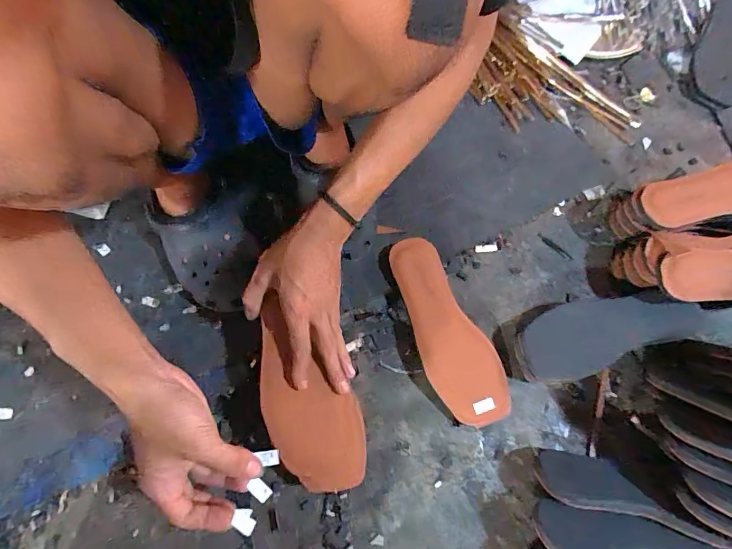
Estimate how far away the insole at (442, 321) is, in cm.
50.4
